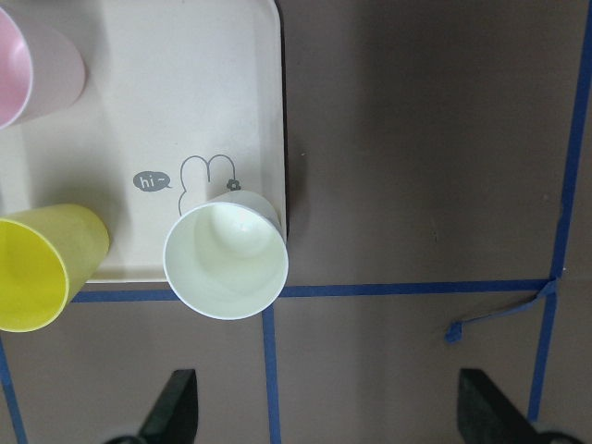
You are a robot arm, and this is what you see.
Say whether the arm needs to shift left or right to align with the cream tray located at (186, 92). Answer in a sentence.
Relative to the gripper, the cream tray located at (186, 92) is on the left.
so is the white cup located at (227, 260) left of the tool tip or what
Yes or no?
Yes.
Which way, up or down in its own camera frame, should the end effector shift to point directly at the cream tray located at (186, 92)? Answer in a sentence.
The gripper, to aim squarely at the cream tray located at (186, 92), must move in the image up.
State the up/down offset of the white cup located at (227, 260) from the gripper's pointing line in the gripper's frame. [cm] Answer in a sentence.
From the hand camera's perspective, the white cup located at (227, 260) is offset from the gripper centerline by 0.8 centimeters up.
